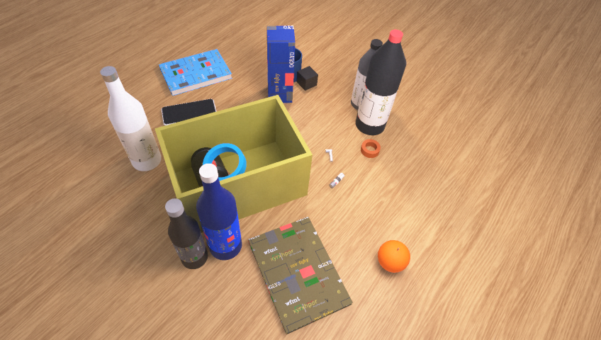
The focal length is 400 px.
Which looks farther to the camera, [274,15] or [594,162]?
[274,15]

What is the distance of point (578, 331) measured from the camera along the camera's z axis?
86.3 cm

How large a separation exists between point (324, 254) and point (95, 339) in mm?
502

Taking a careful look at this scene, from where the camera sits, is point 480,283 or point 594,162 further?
point 594,162

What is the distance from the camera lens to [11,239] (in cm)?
91.4

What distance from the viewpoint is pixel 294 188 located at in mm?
968

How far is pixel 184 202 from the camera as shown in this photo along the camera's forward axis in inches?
32.48

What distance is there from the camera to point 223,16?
1439 mm

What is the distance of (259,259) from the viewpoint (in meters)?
0.90

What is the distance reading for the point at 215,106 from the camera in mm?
1185

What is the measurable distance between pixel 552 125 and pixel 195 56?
112.1 centimetres

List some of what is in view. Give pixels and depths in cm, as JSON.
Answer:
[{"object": "block", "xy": [307, 78], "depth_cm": 120.8}, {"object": "bottle", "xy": [218, 216], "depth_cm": 75.6}]

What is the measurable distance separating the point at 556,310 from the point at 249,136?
2.694 ft

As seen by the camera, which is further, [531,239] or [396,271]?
[531,239]

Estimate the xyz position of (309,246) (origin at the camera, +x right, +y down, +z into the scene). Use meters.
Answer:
(0.021, 0.176, 0.930)

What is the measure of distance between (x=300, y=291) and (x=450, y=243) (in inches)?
15.16

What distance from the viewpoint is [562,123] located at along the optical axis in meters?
1.22

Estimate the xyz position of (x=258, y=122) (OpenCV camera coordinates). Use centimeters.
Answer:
(-10.7, -12.0, 102.3)
